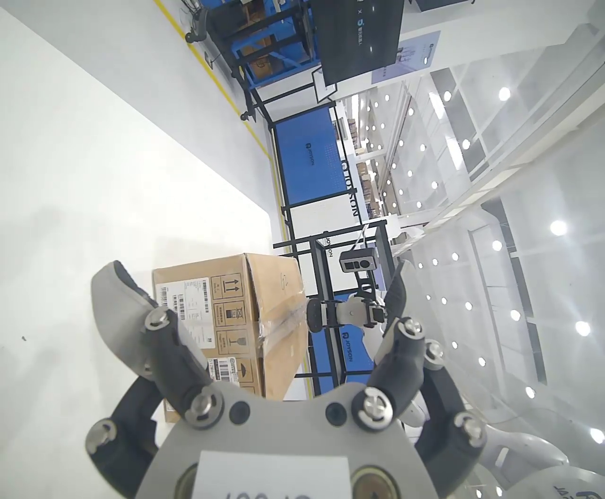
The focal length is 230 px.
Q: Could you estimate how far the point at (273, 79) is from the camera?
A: 116.1 inches
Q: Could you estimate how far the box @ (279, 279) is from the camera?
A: 16.7 inches
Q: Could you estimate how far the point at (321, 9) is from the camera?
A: 71.0 inches
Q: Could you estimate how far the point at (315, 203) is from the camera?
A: 133.0 inches
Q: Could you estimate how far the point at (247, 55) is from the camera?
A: 91.1 inches
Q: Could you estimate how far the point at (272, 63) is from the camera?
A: 108.9 inches
